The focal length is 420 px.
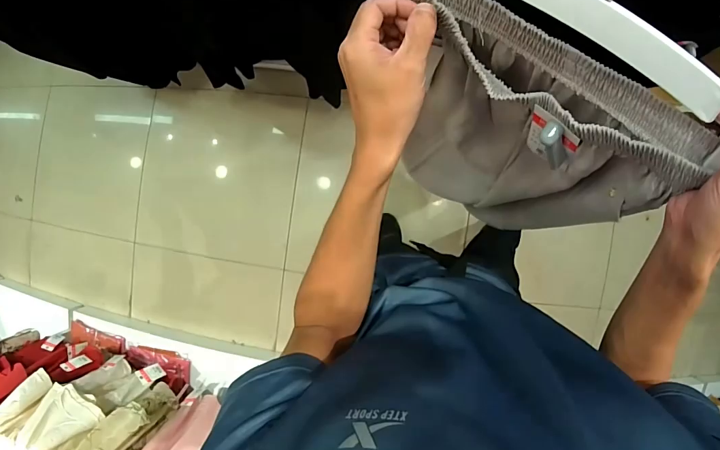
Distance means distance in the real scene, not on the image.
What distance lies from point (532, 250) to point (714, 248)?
4.971 feet

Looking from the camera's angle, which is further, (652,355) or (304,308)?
(304,308)

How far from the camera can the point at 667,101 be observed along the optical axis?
0.691ft

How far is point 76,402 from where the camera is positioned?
0.682m

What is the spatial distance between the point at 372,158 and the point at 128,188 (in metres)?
1.536

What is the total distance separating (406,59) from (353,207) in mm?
130

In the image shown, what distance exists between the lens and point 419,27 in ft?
0.930

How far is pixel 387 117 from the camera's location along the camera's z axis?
0.307 metres

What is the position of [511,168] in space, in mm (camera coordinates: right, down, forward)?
(169, -63, 443)

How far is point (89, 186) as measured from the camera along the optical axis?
60.67 inches

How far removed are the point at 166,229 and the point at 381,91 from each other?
1.443 m

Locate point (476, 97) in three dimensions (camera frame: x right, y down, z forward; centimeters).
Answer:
(10.9, -11.9, 36.8)

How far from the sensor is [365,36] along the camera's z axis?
11.21 inches

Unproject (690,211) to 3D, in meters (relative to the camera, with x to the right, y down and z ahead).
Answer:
(0.226, -0.009, 0.220)

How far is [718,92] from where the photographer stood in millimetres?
174

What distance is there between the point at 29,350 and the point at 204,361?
65.8 centimetres

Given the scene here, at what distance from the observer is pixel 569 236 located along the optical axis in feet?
5.352

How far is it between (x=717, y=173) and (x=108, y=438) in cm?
94.3

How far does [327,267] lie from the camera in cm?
38.1
